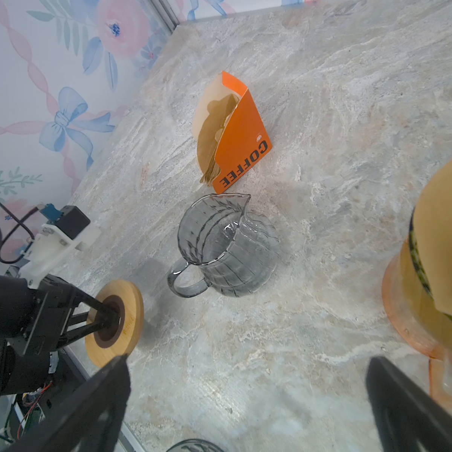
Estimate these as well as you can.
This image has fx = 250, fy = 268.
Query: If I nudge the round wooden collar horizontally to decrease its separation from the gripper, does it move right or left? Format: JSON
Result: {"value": "right"}
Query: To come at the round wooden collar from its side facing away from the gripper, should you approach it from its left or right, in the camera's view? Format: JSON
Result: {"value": "left"}
